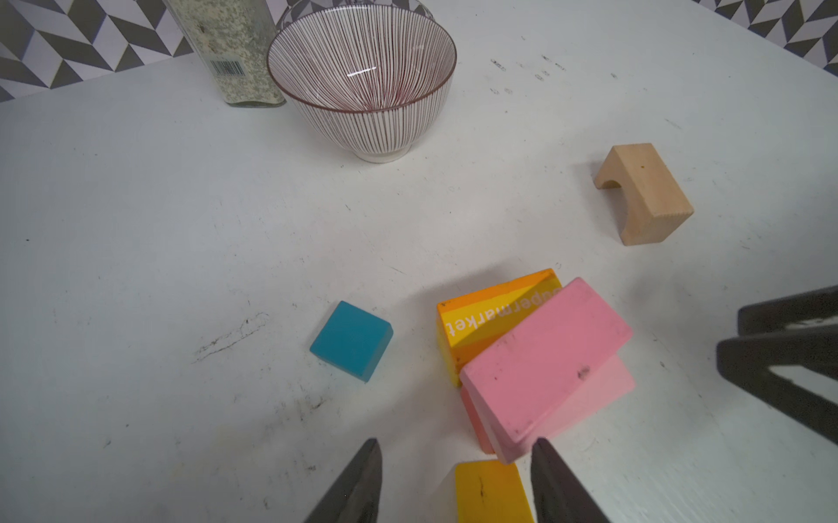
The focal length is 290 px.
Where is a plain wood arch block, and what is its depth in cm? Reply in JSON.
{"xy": [633, 169], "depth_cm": 19.3}
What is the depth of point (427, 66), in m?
0.216
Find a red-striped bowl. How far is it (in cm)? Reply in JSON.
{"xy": [362, 64], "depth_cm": 22.5}
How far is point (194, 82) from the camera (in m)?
0.259
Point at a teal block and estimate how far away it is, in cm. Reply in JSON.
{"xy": [353, 338], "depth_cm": 15.0}
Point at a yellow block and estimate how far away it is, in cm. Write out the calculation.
Pixel: (490, 489)
Endpoints: (456, 491), (524, 491)
Size in pixels = 524 − 456 = 68 px
Physical size ≈ 2.9 cm
Distance = focal length × physical size / size in pixels = 290 × 2.9 / 68 = 12.4 cm
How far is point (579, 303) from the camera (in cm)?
11.5
